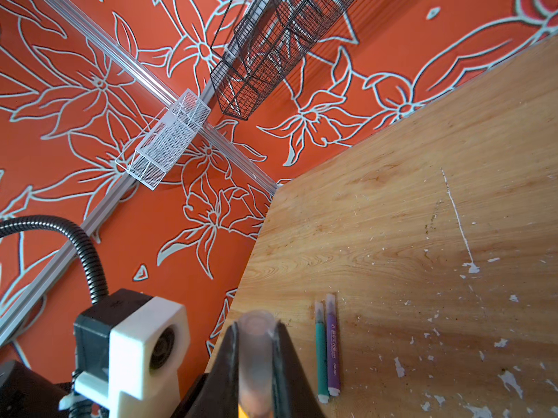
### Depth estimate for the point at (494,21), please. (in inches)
17.0 inches

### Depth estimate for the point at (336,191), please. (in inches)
23.7 inches

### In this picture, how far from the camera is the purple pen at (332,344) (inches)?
14.4 inches

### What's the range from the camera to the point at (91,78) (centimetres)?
62.2 centimetres

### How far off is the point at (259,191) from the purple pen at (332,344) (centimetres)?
62.9 centimetres

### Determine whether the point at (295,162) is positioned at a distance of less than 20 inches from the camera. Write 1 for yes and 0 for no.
0

